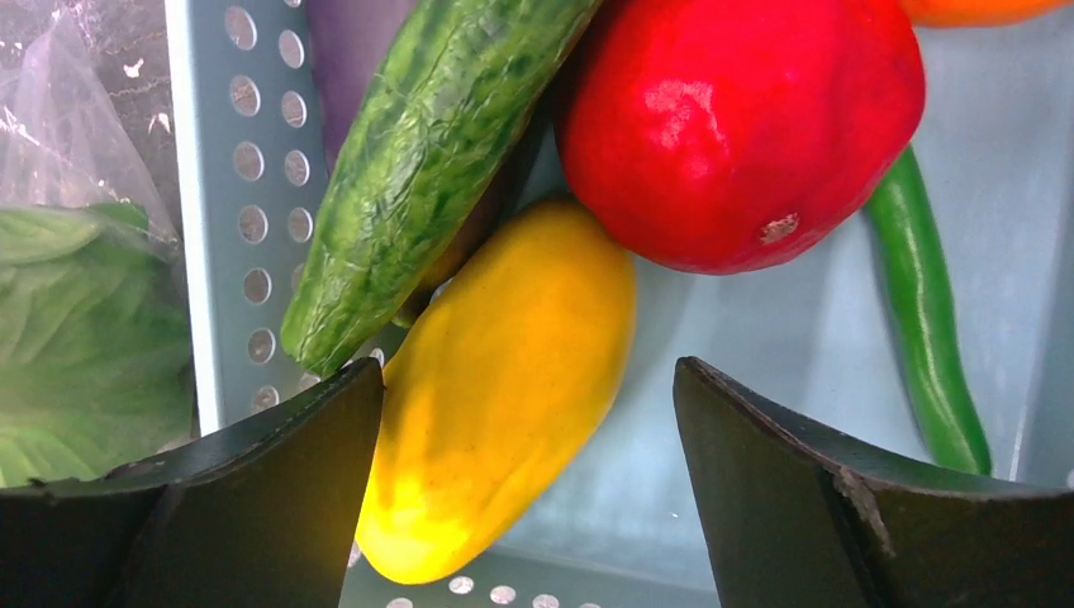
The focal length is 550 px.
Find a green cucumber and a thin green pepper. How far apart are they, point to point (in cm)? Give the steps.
Green cucumber: at (419, 166), depth ~ 10.3 cm
Thin green pepper: at (931, 343), depth ~ 14.3 cm
Gap in the image plane ~ 13.1 cm
Depth gap = 14.3 - 10.3 = 4.0 cm
Total distance = sqrt(gap in the image plane**2 + depth gap**2) = sqrt(13.1**2 + 4.0**2) = 13.7 cm
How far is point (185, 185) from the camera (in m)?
0.119
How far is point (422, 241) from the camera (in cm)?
11.1
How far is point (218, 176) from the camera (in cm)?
12.2
